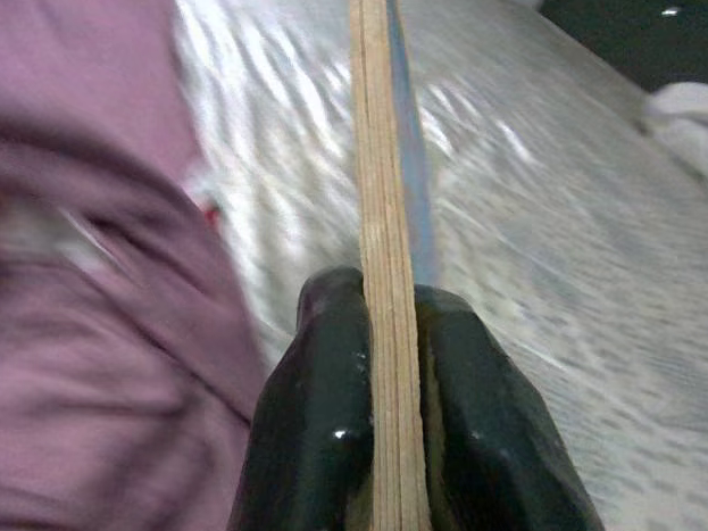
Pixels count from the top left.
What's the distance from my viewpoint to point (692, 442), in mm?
That's 269 mm.
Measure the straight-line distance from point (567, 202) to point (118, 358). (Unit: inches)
Around 16.7 in, point to point.
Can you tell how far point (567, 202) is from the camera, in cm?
The depth is 44.9 cm.
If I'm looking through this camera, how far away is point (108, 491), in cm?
Point (108, 491) sits about 12.1 cm away.
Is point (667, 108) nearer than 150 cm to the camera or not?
Yes
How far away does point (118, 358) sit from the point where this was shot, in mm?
144 mm.
